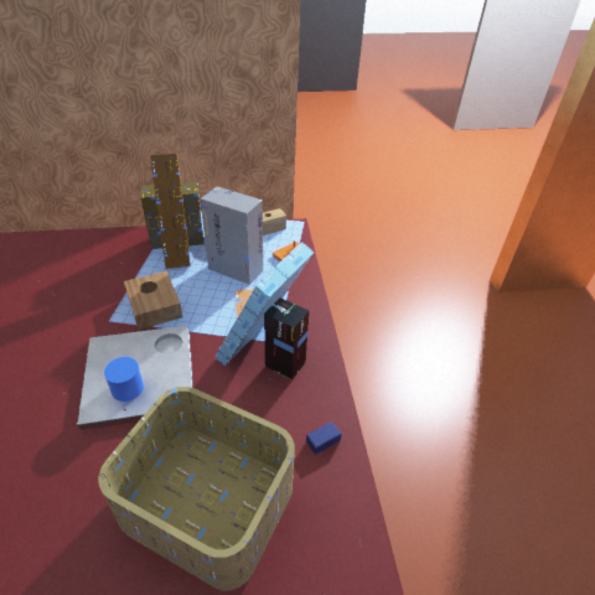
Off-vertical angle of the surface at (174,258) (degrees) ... 28
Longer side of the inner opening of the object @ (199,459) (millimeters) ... 185
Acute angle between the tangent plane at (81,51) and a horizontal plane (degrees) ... 90
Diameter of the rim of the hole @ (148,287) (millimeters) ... 35
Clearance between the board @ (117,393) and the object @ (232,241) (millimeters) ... 167
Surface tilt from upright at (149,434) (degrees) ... 0
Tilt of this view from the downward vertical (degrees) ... 48
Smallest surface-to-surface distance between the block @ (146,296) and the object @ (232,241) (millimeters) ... 90
